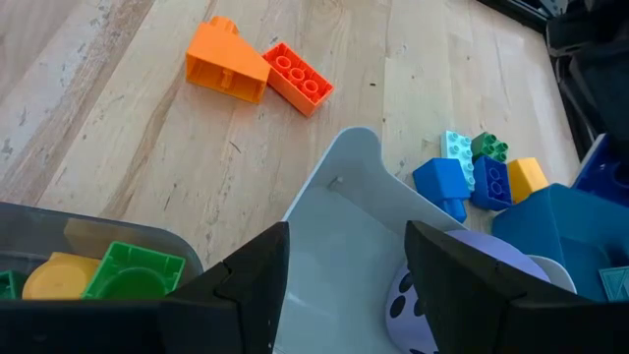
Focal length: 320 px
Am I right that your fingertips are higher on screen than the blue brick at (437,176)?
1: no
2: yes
1
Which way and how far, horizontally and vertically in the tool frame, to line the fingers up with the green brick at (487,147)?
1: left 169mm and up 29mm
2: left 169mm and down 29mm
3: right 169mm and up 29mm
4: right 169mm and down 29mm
4
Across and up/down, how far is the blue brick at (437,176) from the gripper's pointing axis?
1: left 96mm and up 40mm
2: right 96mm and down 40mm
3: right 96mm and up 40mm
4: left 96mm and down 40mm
2
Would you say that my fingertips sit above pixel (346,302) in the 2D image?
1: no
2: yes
2
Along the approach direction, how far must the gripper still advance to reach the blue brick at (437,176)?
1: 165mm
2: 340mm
1
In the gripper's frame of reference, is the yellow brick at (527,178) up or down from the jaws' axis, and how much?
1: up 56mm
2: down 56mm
2
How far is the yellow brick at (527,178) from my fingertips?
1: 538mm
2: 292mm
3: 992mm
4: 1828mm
2
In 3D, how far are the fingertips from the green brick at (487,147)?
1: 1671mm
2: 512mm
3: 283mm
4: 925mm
3
